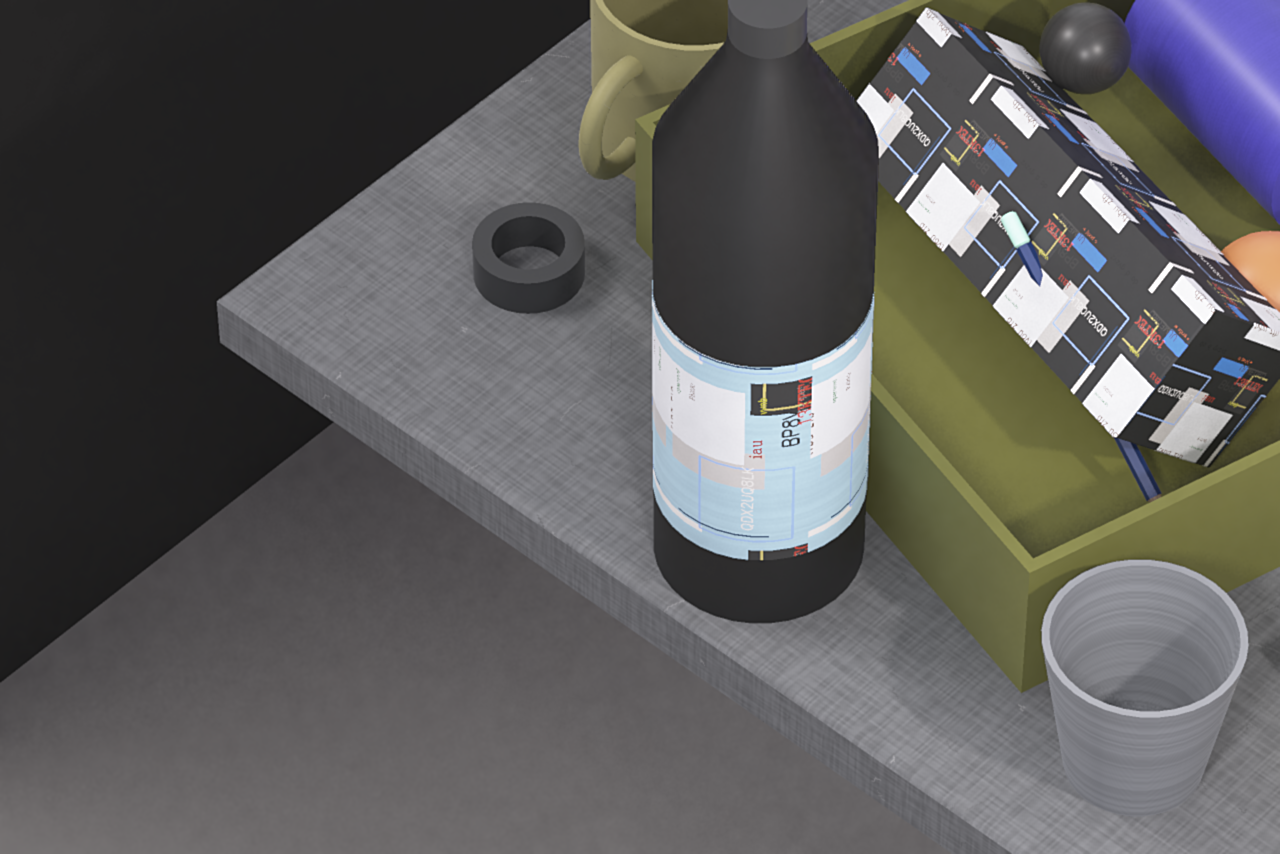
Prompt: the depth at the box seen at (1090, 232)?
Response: 2.41 m

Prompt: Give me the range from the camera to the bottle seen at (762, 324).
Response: 2.25 m

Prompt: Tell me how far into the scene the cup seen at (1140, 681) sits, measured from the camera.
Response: 2.34 m

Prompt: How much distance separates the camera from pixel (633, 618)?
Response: 2.41 m

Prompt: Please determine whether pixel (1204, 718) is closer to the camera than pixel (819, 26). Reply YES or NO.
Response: YES

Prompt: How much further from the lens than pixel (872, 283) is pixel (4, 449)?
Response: 0.75 m

